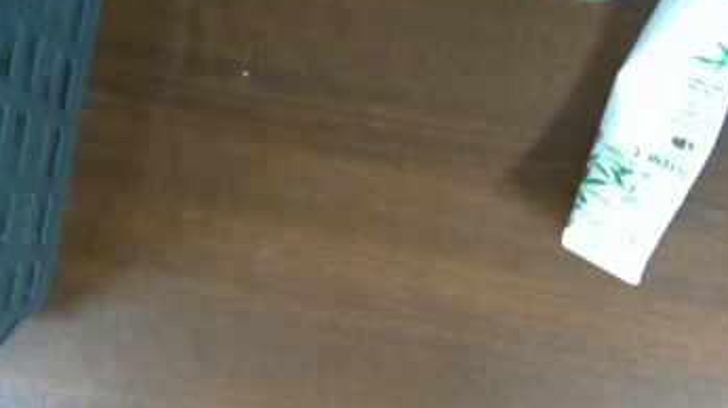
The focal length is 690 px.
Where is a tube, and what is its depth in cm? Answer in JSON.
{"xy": [682, 66], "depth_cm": 38.7}
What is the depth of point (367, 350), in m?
0.424
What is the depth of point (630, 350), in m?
0.430
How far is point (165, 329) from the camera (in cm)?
41.8
